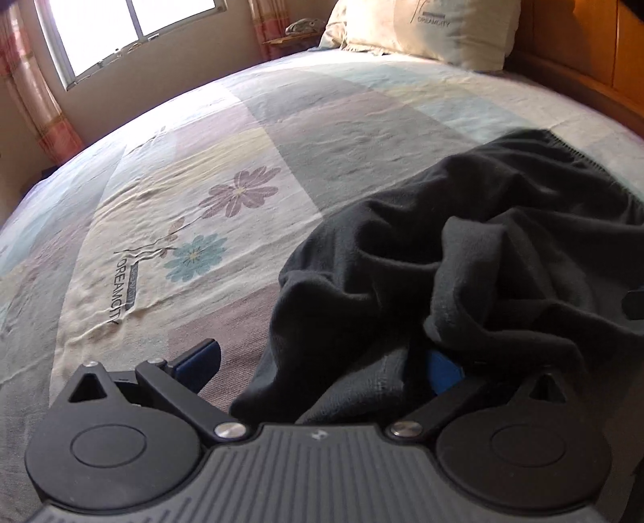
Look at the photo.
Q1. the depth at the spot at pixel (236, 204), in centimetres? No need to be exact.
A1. about 34cm

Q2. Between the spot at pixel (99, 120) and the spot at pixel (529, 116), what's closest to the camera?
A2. the spot at pixel (529, 116)

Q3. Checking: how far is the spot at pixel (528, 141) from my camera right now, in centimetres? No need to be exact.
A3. about 27cm

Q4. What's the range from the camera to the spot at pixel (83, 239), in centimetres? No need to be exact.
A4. about 38cm

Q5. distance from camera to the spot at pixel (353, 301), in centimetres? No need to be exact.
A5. about 14cm

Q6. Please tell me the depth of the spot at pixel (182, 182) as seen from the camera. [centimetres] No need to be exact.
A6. about 42cm

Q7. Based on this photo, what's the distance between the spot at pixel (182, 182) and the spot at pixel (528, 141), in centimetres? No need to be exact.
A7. about 49cm

